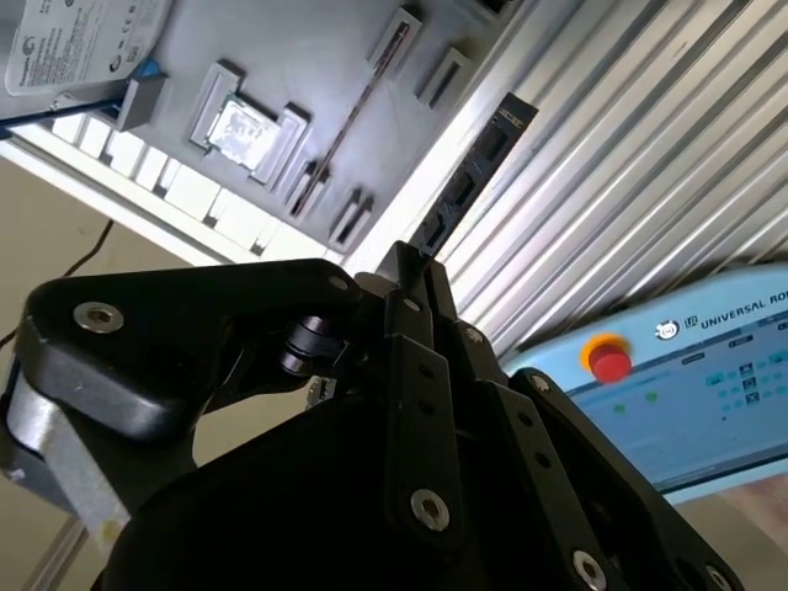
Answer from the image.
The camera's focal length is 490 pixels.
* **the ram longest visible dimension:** 52 millimeters
